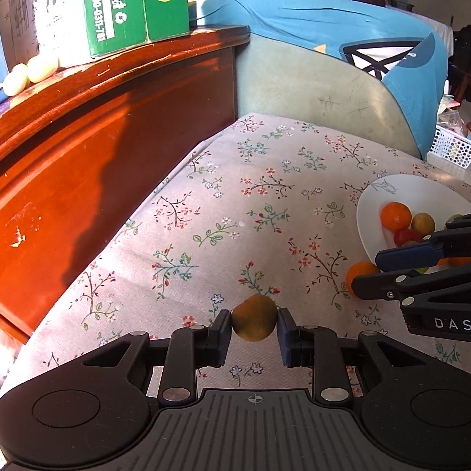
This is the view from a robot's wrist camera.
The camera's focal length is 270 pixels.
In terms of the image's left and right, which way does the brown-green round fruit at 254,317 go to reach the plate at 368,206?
right

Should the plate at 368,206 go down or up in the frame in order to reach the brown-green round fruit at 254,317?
down

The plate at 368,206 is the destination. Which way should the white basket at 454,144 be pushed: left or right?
left

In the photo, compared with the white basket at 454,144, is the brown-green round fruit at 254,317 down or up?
down

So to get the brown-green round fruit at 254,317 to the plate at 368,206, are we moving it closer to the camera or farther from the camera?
farther

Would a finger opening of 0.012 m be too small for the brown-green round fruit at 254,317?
yep

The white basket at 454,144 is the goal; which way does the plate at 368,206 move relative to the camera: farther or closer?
farther

